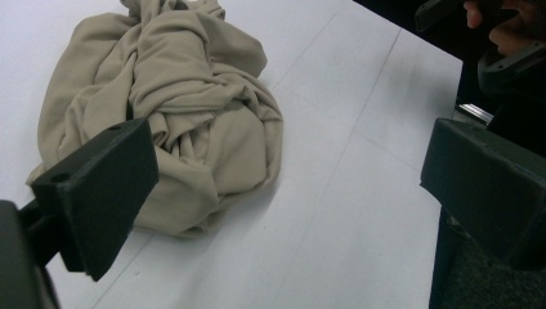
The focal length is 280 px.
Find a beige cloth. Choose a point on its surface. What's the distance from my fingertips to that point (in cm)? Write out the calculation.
Where the fingertips would meet: pixel (285, 142), depth ≈ 10.8 cm
Beige cloth: pixel (164, 65), depth ≈ 17.2 cm
Forward = object depth − fingertip depth = 17.2 − 10.8 = 6.4 cm
Right of the fingertips ≈ -7.2 cm
Down from the fingertips ≈ -5.1 cm
Total distance = √(forward² + right² + down²) = √(6.4² + (-7.2)² + (-5.1)²) = 10.9 cm
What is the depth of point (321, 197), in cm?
23.7
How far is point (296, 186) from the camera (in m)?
0.236
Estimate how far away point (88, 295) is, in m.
0.159
